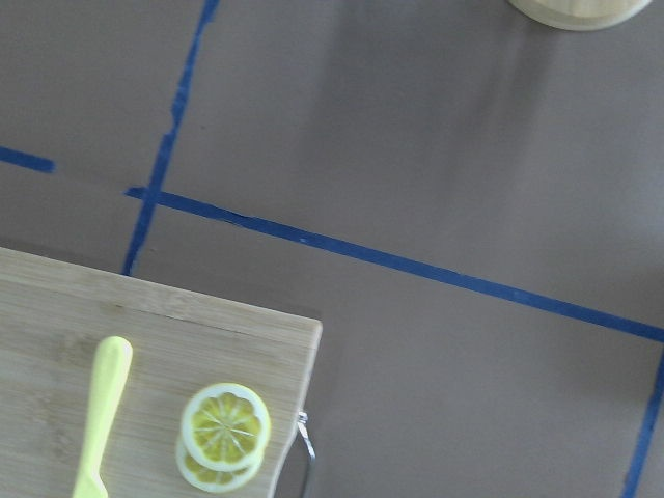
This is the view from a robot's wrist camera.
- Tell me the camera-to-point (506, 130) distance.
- 356 mm
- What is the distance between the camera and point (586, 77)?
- 359 mm
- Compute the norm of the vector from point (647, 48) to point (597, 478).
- 327 mm
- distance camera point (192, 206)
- 347 mm
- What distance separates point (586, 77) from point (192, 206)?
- 308 mm
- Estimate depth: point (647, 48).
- 361 mm
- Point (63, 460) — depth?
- 327 mm
